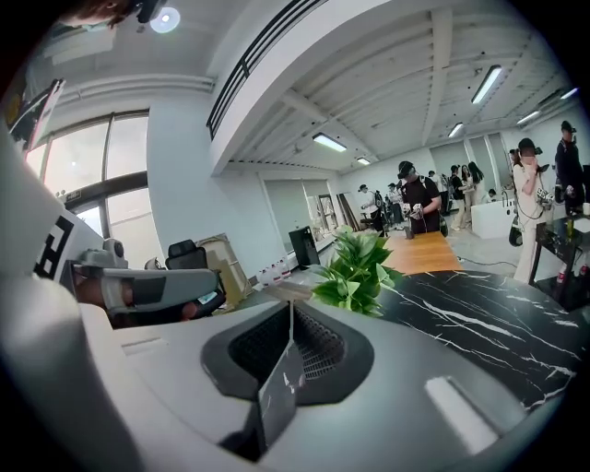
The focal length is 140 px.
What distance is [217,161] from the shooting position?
80.56 inches

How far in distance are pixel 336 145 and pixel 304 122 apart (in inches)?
32.97

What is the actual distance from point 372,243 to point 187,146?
3.32m

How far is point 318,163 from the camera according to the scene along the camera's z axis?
4368 mm

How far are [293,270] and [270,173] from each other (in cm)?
261.8

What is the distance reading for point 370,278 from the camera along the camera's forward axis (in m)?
0.31

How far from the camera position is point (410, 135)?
9.491 feet

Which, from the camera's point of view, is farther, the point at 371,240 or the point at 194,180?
the point at 194,180

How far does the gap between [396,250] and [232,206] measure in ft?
9.23

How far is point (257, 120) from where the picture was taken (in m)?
1.41

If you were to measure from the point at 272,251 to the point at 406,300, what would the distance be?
2970mm

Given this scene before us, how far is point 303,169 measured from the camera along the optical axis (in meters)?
4.29

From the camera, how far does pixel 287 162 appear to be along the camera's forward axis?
367.1 centimetres

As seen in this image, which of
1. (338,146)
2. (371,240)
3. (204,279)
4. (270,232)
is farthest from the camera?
(270,232)

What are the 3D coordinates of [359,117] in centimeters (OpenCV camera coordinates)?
(125.1, -227.9, 210.7)

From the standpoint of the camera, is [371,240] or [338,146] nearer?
[371,240]

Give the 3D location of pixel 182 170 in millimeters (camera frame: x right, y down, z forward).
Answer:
(-2031, -1159, 1990)

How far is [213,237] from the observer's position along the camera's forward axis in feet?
7.50

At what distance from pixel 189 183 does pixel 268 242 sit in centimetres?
201.7

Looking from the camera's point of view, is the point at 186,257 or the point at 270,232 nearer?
the point at 186,257

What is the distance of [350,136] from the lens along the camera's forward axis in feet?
8.81

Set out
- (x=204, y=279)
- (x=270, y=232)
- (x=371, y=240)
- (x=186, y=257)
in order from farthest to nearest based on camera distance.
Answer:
(x=270, y=232), (x=186, y=257), (x=371, y=240), (x=204, y=279)

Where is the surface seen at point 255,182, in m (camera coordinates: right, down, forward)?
(-0.925, -1.204, 3.110)
